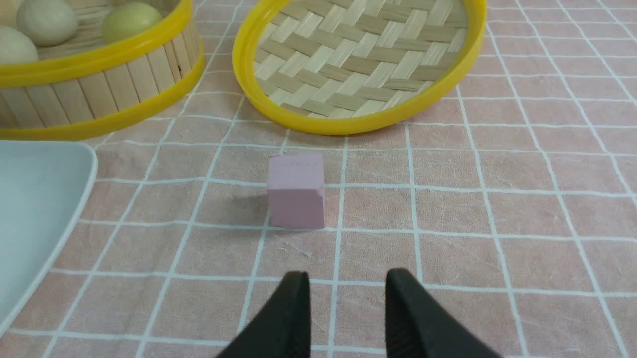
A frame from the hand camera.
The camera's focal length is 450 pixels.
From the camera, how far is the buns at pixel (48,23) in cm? 42.4 cm.
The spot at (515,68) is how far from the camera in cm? 43.8 cm.
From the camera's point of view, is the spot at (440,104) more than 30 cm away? Yes.
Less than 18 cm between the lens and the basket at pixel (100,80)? No.
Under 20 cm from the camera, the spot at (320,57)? No.
